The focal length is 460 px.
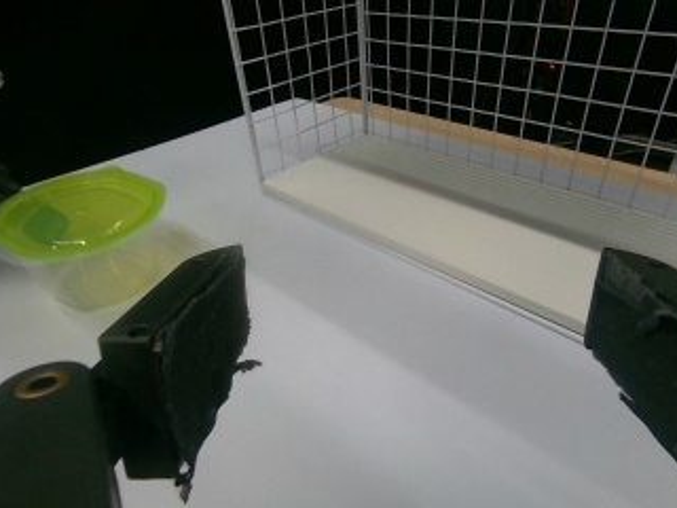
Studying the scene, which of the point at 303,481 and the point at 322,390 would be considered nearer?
the point at 303,481

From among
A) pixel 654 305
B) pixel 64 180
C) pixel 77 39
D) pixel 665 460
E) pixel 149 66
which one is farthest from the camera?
pixel 149 66

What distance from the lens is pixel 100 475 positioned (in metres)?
0.050

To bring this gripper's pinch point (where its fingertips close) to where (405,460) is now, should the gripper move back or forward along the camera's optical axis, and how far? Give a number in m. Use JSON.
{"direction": "forward", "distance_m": 0.109}

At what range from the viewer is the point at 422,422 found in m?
0.236

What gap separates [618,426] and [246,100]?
1.236 ft

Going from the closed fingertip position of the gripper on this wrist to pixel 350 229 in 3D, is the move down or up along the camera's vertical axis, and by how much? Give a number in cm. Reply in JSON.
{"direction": "up", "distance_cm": 2.7}

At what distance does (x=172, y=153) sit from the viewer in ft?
1.840

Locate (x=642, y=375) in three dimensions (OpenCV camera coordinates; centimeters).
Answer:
(5.2, 2.1, 7.5)

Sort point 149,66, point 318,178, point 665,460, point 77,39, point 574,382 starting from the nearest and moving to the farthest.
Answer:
point 665,460 < point 574,382 < point 318,178 < point 77,39 < point 149,66

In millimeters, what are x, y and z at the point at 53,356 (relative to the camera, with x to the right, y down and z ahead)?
(-177, 64, 299)

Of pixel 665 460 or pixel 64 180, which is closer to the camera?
pixel 665 460

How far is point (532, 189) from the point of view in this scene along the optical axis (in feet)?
1.300

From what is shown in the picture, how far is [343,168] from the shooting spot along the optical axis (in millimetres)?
459

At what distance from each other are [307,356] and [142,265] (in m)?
0.156

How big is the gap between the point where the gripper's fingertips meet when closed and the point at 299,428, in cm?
15.8

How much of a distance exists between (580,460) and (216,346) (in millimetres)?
204

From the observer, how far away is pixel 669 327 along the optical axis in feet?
0.222

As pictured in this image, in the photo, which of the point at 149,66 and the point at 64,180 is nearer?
the point at 64,180

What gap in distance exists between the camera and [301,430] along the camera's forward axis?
9.41 inches

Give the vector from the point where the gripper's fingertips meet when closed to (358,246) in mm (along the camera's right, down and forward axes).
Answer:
(0, -12, 261)

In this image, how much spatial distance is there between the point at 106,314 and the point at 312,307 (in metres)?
0.141

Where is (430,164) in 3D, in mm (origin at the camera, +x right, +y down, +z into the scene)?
(92, -90, 454)

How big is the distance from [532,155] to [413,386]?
0.318m

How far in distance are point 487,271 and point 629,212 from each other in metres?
0.147

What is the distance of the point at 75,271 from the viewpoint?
12.44 inches

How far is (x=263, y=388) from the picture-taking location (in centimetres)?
26.4
